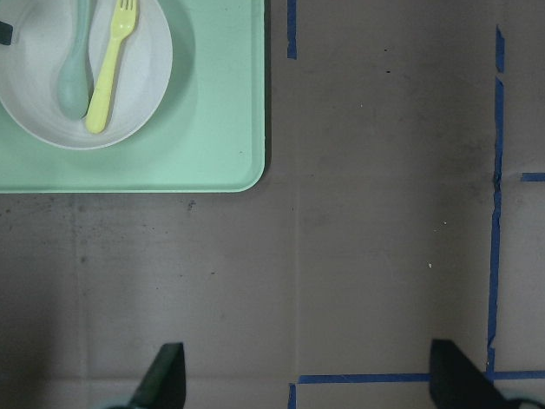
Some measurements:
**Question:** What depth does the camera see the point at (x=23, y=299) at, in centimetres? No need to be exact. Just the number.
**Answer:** 46

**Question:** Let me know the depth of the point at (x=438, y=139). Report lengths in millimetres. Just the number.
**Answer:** 454

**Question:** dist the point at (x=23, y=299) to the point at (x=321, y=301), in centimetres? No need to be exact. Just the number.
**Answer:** 34

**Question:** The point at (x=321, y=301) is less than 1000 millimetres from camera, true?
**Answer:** yes

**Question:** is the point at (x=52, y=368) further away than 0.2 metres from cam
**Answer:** yes

